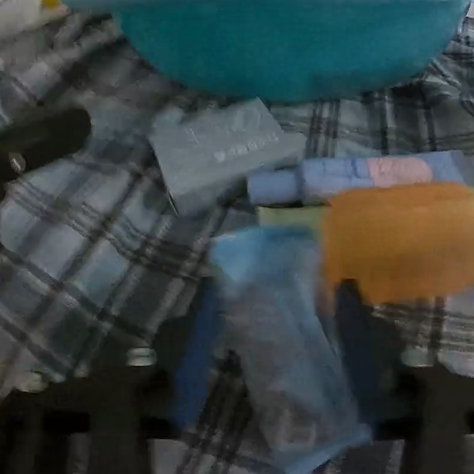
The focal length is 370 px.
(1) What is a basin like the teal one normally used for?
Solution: It is normally used for holding water or for washing things.
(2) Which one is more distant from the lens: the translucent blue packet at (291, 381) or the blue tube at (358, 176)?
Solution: I'd go with the blue tube.
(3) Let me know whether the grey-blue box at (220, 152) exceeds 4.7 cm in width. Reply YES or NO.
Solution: YES
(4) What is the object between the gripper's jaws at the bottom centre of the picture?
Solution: A translucent blue packet
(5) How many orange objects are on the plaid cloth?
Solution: There is one orange object.
